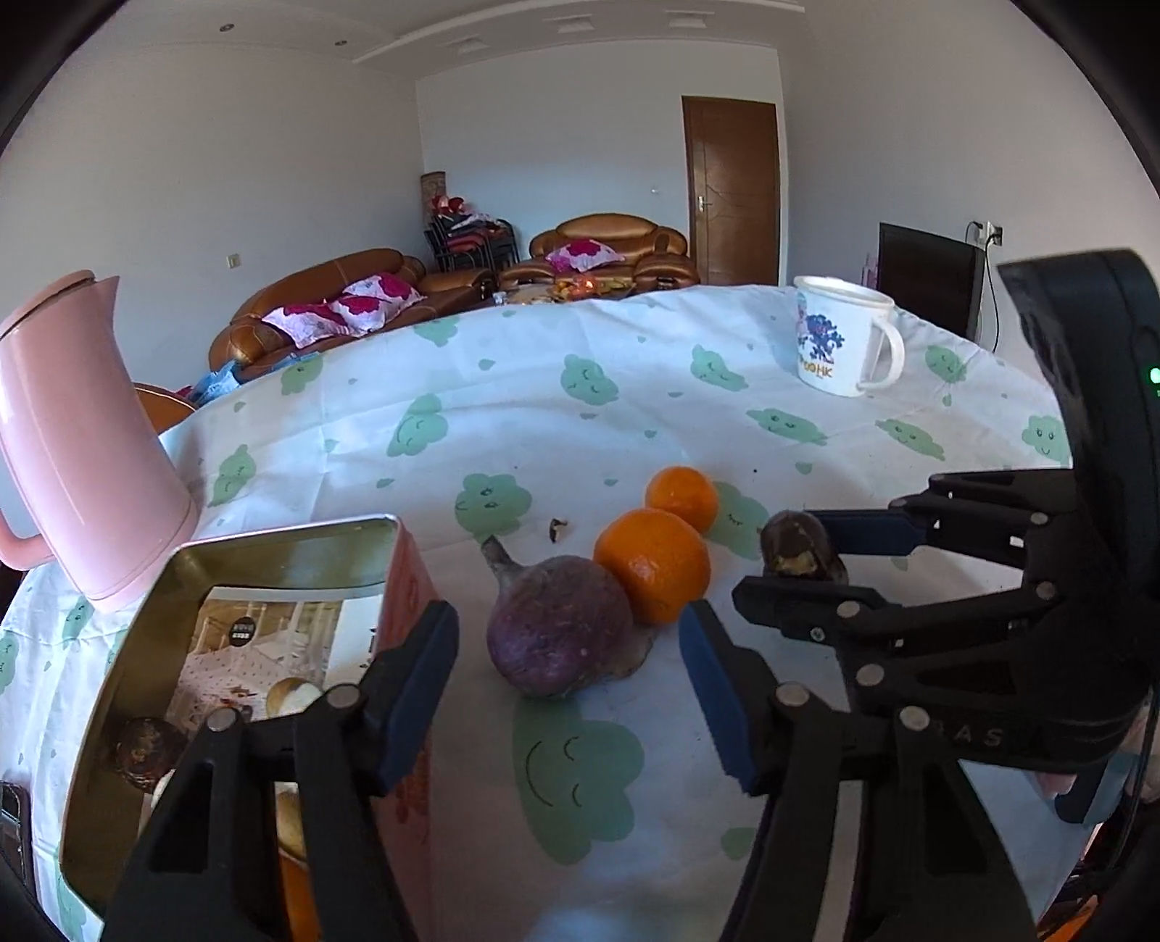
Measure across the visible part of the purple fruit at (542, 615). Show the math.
Actual size ≈ 4.6 cm
Edge pixels: (490, 618), (631, 610)
Size in pixels = √((631 − 490)² + (618 − 610)²) = 141 px
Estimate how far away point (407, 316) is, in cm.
243.7
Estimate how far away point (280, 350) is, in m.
1.889
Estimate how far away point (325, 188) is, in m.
2.374
